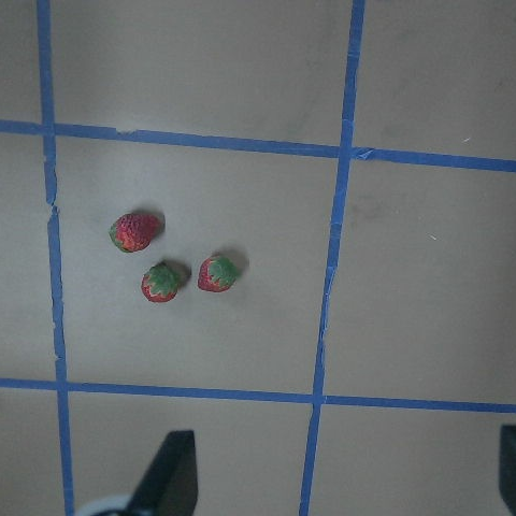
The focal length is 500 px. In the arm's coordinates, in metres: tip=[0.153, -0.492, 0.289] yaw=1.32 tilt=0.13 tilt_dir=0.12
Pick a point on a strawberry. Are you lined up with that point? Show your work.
Strawberry: pixel (217, 274)
Spot straight below the gripper: (307, 251)
Offset right in the picture ≈ -0.076 m
Offset up in the picture ≈ -0.011 m
Picture right, in the arm's axes = (cos(yaw), sin(yaw)) = (cos(1.32), sin(1.32)) = (0.248, 0.969)
Picture up, in the arm's axes = (-sin(yaw), cos(yaw)) = (-0.969, 0.248)
Move = offset right × picture right + offset up × picture up = -0.076 × (0.248, 0.969) + (-0.011) × (-0.969, 0.248) = (-0.008, -0.076) m
Target = tip + move = (0.153, -0.492) + (-0.008, -0.076) = (0.145, -0.568) m
Length of the move = √((-0.008)² + (-0.076)²) = 0.076 m
Lined up (within 0.02 m)? 0.076 ≥ 0.02, so no
